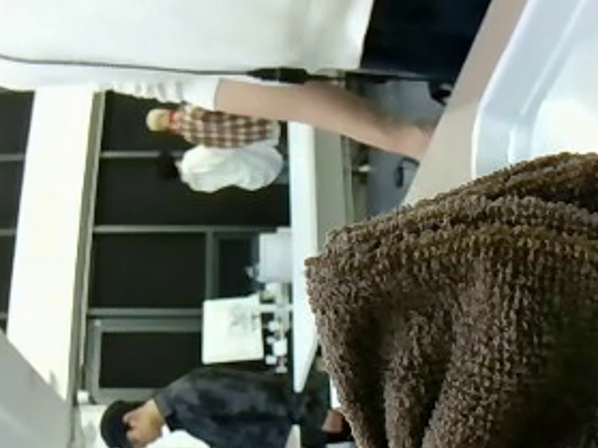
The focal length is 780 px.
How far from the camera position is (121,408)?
2.85 meters

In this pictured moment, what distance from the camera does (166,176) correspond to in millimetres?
6547

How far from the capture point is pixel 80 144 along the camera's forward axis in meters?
6.24

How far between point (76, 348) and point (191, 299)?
1035 millimetres

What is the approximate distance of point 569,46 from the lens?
46.6 centimetres

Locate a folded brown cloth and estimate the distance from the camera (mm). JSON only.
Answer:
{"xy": [560, 335], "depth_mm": 105}

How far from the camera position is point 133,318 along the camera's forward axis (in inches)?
246.86

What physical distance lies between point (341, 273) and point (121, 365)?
6.34 metres

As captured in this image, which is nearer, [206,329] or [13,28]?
[13,28]

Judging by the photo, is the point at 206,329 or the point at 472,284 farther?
the point at 206,329

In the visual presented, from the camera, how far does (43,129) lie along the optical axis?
6.22 m

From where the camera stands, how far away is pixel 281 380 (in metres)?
2.75

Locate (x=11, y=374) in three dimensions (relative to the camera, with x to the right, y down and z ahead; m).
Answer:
(-1.848, 0.933, 4.725)

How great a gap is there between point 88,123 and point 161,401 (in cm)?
401.1

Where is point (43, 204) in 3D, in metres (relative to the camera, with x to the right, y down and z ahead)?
(-2.046, -0.185, 6.077)

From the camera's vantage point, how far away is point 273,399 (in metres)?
2.70

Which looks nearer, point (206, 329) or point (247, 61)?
point (247, 61)

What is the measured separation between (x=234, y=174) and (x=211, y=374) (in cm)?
334.9
